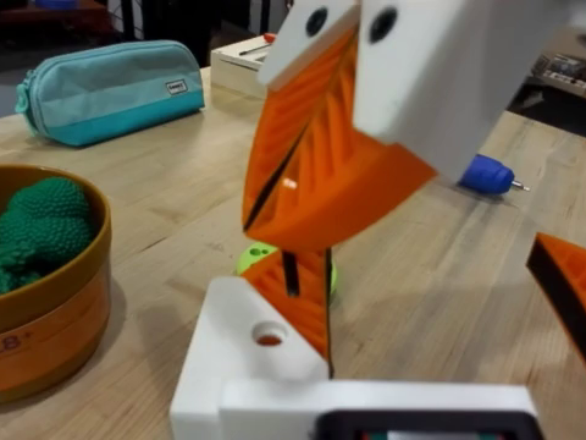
Pixel column 82, row 25 or pixel column 133, row 396, which one's closer? Reply in plain English.
Answer:
Of pixel column 82, row 25 and pixel column 133, row 396, the one nearer the lens is pixel column 133, row 396.
Pixel column 148, row 383 or pixel column 568, row 357, which one's closer? Reply in plain English.
Answer:
Of pixel column 148, row 383 and pixel column 568, row 357, the one nearer the lens is pixel column 148, row 383.
Pixel column 267, row 115 or pixel column 49, row 374, which one's closer? Reply in plain English.
Answer:
Of pixel column 267, row 115 and pixel column 49, row 374, the one nearer the lens is pixel column 267, row 115.
What depth does the camera see pixel column 219, row 375 at? Reply in plain English.
Answer:
From the lens, pixel column 219, row 375 is about 0.11 meters away.
Judging from the image, how far is pixel column 148, row 383 from pixel column 219, row 375? Reply in plain English.
Answer:
The straight-line distance between pixel column 148, row 383 and pixel column 219, row 375 is 0.23 meters.
